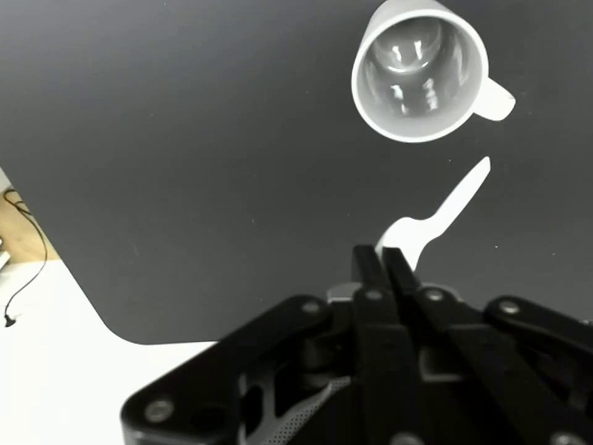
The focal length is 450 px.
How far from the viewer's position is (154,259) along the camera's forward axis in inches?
23.39

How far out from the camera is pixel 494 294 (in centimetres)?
55.2

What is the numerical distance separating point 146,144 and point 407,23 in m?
0.294

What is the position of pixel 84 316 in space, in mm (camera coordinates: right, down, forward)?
(-658, 291, 1408)

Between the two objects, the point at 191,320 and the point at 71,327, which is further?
the point at 71,327

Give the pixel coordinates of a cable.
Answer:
[9, 321]

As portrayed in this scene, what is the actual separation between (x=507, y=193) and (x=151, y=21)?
390mm

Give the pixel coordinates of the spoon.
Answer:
(417, 235)

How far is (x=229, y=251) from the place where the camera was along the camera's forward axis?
22.42 inches

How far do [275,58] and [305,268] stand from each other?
0.841ft

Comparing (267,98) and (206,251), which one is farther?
(206,251)

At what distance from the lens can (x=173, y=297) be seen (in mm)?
631

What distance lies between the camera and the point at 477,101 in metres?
0.293

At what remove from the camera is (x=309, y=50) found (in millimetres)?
417

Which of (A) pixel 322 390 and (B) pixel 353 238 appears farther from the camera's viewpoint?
(B) pixel 353 238

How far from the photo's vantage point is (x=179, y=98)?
1.513ft

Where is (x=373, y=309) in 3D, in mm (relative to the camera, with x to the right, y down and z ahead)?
(20, 23, 120)

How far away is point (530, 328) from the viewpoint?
0.112m

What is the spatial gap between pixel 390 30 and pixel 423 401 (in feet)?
1.230
